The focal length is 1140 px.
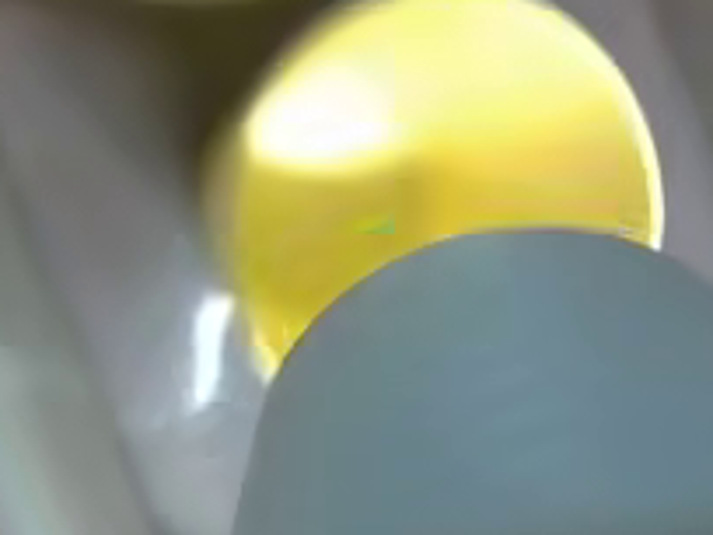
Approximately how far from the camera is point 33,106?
0.820ft

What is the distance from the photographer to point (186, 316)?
0.864 ft

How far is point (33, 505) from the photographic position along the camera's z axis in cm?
25.9

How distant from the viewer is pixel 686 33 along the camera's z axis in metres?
0.287

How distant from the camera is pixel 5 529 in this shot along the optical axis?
25.8cm

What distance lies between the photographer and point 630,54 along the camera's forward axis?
0.284 m

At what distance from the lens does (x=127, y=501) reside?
0.867ft

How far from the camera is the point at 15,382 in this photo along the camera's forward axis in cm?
25.5

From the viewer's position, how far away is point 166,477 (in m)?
0.266
